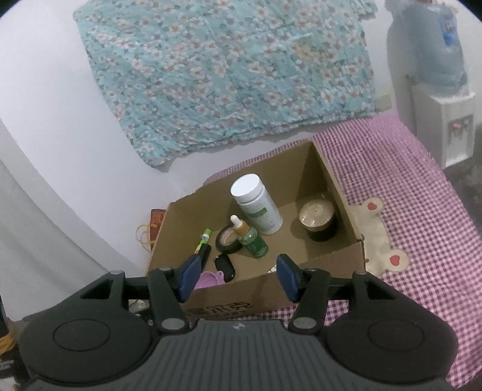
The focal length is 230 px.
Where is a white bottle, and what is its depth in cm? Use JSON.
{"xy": [248, 190], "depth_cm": 32.8}
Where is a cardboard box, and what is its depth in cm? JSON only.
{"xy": [297, 175], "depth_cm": 37.3}
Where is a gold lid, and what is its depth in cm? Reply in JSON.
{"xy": [317, 213], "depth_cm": 31.1}
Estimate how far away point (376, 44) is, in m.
0.608
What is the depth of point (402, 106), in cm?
76.6
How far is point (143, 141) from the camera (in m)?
1.052
